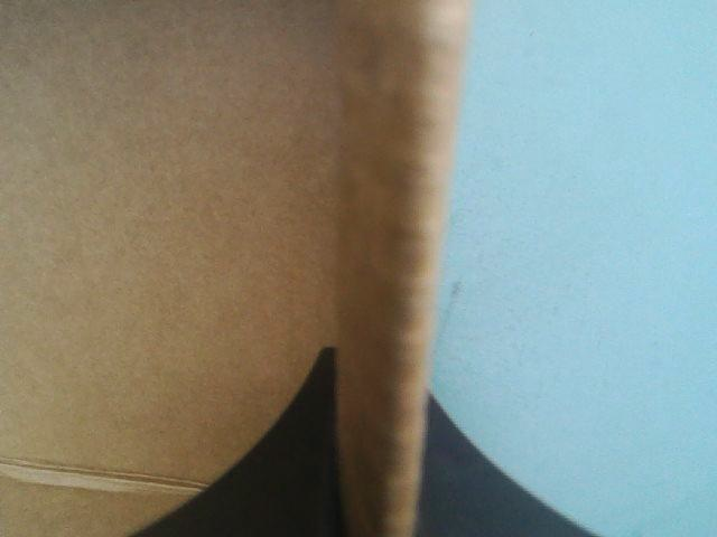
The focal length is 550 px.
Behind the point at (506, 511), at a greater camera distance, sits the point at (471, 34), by 36.8 cm.
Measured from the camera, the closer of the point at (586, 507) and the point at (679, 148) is the point at (586, 507).
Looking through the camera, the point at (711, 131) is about 40.7 cm away.
